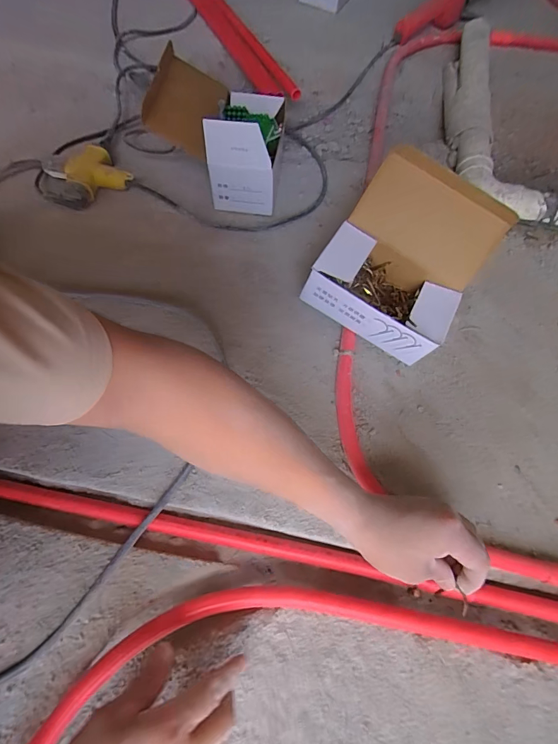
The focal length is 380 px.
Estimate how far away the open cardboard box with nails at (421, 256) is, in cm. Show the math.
Edge pixels: (460, 177), (357, 335)
True size ≈ 24.3 cm
Size in the image = √((460 − 357)² + (335 − 177)²) = 189 px
Distance = focal length × true size / size in the image = 380 × 24.3 / 189 = 48.9 cm
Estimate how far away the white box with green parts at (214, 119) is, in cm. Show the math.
Edge pixels: (142, 101), (275, 166)
True size ≈ 24.2 cm
Size in the image = √((275 − 142)² + (166 − 101)²) = 148 px
Distance = focal length × true size / size in the image = 380 × 24.2 / 148 = 62.1 cm
